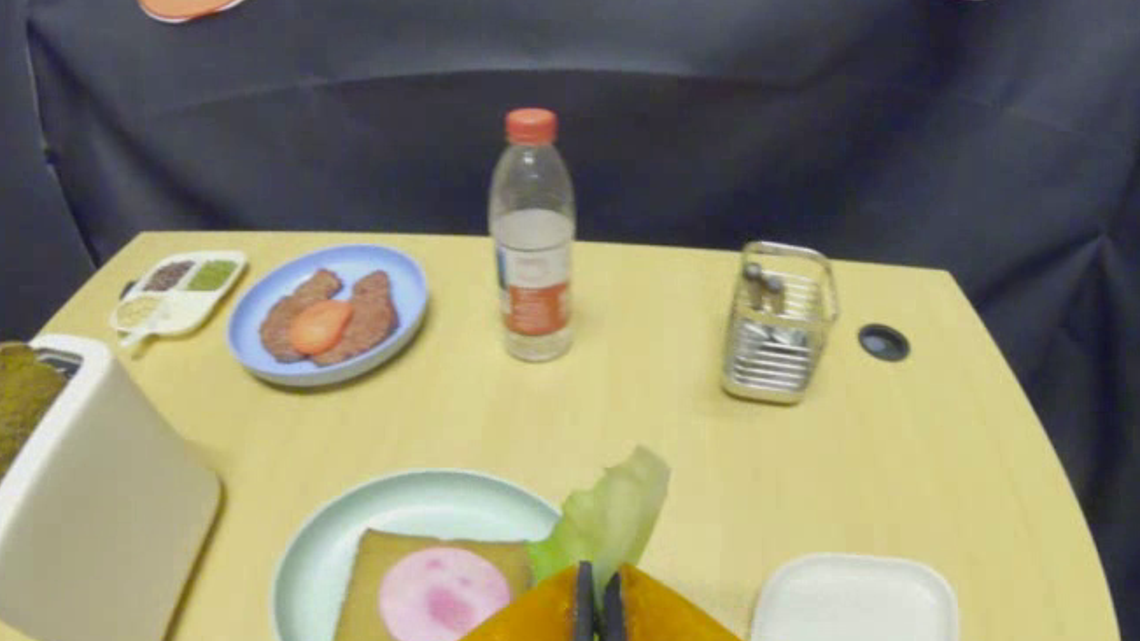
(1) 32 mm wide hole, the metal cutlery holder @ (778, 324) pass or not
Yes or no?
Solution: No.
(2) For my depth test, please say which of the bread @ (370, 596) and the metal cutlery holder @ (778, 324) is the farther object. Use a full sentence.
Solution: As for the bread @ (370, 596) and the metal cutlery holder @ (778, 324), the farther away is the metal cutlery holder.
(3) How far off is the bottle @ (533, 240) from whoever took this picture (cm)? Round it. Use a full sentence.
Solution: The distance from the camera to the bottle @ (533, 240) is 40 cm.
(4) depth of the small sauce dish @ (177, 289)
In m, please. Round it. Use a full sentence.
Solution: From the viewpoint of this photo, the small sauce dish @ (177, 289) is 0.52 m away.
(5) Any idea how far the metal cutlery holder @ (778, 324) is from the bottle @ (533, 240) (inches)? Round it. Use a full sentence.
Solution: From the metal cutlery holder @ (778, 324) to the bottle @ (533, 240) it is 8 in.
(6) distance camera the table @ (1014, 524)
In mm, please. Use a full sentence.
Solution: The estimated depth of the table @ (1014, 524) from the camera is 325 mm.
